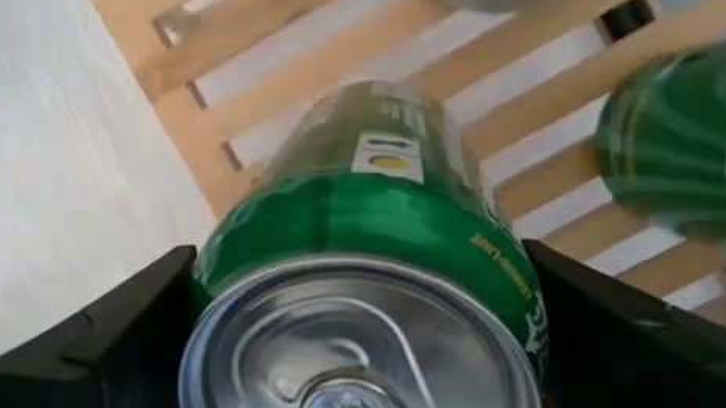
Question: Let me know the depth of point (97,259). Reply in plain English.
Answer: I'd estimate 362 mm.

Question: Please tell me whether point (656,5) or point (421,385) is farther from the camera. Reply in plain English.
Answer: Point (656,5).

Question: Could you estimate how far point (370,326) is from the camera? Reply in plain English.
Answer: 76 mm from the camera.

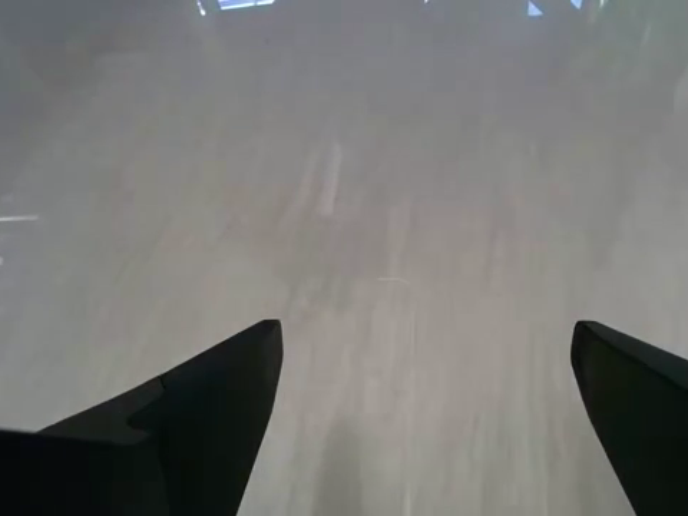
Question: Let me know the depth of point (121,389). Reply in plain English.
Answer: I'd estimate 153 mm.

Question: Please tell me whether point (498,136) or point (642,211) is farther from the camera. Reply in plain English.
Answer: Point (498,136).

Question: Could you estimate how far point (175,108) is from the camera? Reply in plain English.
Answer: 245 mm from the camera.

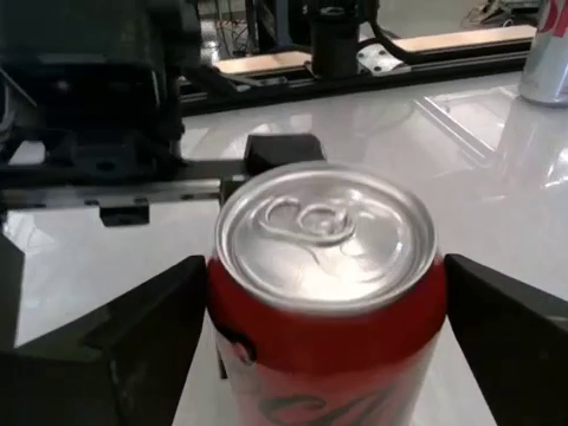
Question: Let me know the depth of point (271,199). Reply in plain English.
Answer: I'd estimate 105 mm.

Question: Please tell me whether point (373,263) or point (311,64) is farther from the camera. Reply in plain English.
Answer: Point (311,64).

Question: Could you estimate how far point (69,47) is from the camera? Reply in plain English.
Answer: 104 mm from the camera.

